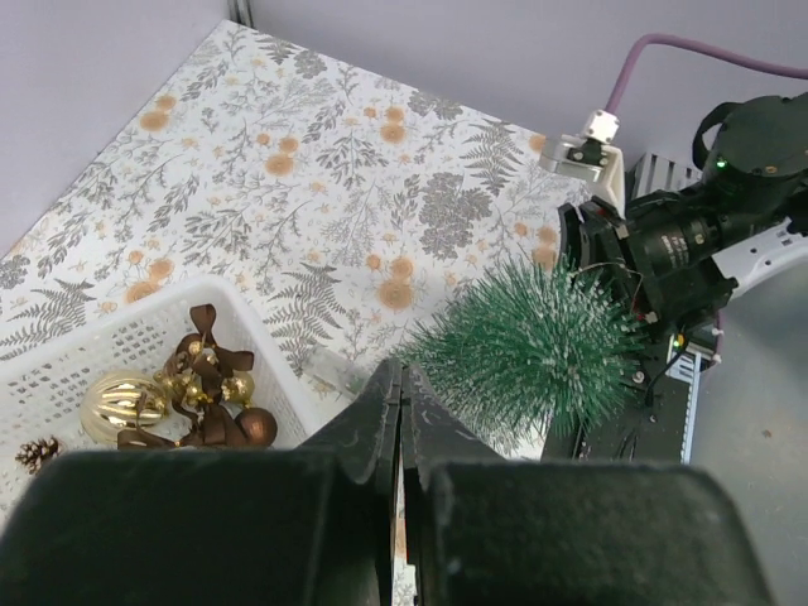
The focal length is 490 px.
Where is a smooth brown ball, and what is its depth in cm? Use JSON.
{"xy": [256, 422], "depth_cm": 50.7}
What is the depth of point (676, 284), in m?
0.526
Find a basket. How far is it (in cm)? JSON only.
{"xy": [46, 381], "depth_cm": 47.8}
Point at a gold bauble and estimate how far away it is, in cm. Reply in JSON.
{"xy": [107, 413], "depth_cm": 46.8}
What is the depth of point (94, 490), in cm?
3.3
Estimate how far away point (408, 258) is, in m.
0.671
